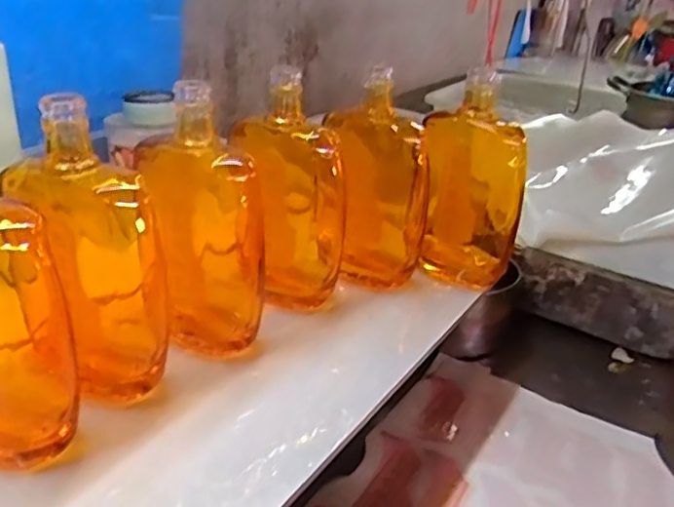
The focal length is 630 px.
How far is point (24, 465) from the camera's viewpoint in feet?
1.223

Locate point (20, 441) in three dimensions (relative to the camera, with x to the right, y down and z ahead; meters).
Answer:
(-0.185, 0.110, 0.370)

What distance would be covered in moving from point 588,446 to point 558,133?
60.0 cm

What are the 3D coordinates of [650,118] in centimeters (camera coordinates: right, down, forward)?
(66.6, -28.7, 134.5)

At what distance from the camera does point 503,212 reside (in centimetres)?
65.0

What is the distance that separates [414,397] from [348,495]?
0.512 feet

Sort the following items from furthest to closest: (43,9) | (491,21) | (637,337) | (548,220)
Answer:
(491,21), (548,220), (637,337), (43,9)

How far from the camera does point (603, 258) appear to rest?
0.791 metres

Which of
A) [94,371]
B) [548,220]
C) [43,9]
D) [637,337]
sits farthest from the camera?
[548,220]

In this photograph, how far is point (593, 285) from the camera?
0.716 meters

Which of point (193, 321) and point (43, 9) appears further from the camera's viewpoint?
point (43, 9)

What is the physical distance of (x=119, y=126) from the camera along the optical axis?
69.8cm

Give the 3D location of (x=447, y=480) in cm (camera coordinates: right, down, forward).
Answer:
(9.6, 19.7, 55.0)

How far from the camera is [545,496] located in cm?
53.1

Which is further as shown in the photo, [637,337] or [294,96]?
[637,337]

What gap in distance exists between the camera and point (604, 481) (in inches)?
21.70

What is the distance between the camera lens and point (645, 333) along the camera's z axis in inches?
27.98

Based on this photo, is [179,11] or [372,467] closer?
[372,467]

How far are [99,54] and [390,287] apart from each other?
0.430 meters

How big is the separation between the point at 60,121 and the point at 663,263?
0.701m

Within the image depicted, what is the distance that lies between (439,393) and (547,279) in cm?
20.6

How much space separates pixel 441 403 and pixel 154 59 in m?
0.528

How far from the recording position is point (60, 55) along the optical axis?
0.682 meters
